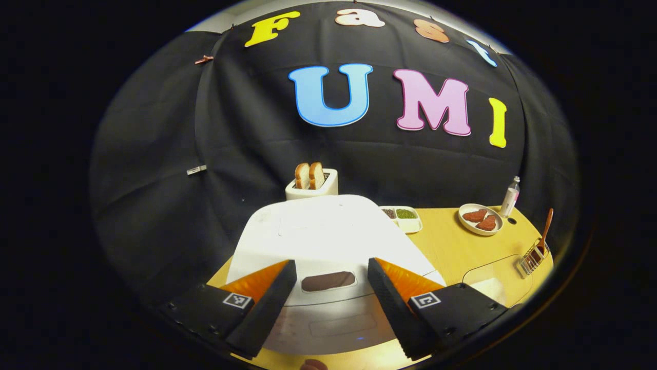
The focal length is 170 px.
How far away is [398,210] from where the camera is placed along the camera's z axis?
572 mm

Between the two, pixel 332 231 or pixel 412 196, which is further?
pixel 412 196

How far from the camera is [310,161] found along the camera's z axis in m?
0.641

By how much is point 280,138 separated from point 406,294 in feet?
2.194

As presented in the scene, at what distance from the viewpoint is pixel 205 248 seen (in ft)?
2.021

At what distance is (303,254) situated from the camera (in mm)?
188

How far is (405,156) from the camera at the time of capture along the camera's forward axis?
22.56 inches

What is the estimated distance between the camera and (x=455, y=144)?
0.478 meters

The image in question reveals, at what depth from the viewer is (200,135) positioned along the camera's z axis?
22.45 inches

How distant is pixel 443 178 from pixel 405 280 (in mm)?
618

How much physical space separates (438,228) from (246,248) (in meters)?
0.549

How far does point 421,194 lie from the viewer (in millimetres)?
602

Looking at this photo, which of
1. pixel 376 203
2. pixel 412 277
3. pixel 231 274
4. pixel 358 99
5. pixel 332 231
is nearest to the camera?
pixel 412 277

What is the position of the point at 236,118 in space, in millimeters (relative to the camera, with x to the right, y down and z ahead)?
(-407, -352, 580)

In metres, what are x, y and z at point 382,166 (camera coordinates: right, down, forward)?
(0.207, -0.099, 0.610)

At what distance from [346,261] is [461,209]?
0.620 metres

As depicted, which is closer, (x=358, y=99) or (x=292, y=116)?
(x=358, y=99)

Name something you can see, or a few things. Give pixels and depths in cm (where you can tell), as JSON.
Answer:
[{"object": "toaster", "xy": [313, 194]}, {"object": "white rice cooker", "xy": [328, 237], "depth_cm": 21.6}, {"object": "divided dish", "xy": [402, 215], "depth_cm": 54.4}, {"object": "dark button", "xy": [328, 281], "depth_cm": 14.5}]
